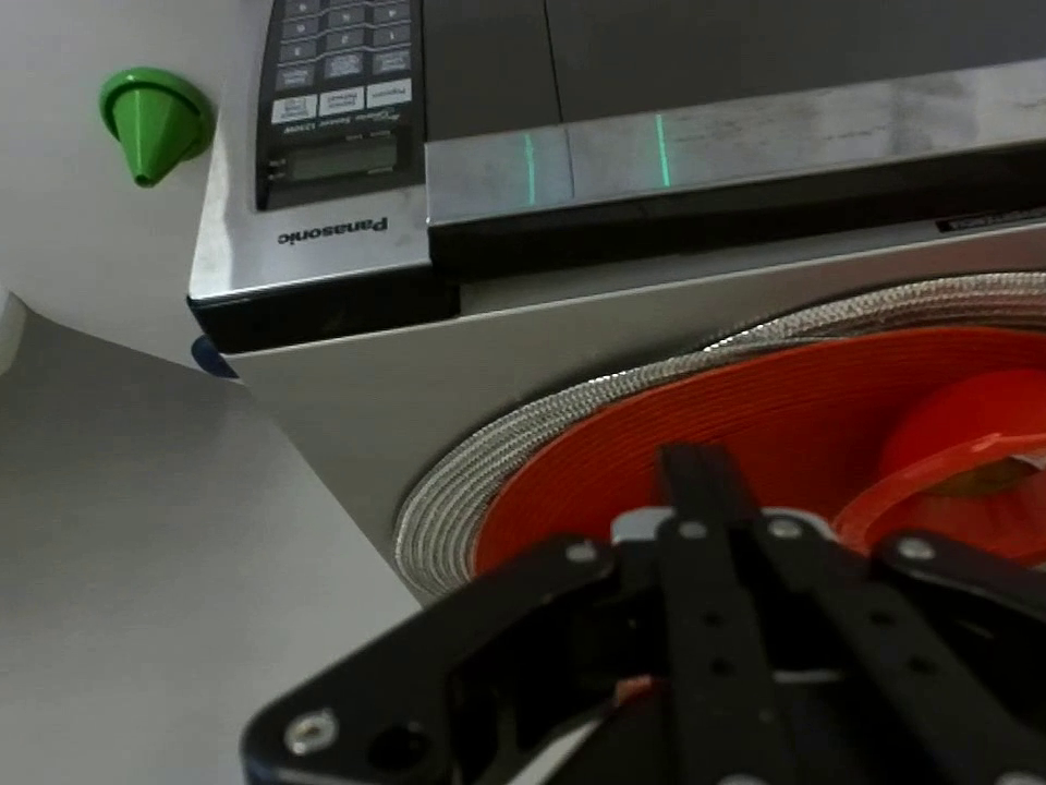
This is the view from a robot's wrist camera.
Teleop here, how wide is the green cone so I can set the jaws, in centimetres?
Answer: 6.3
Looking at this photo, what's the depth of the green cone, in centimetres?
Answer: 52.6
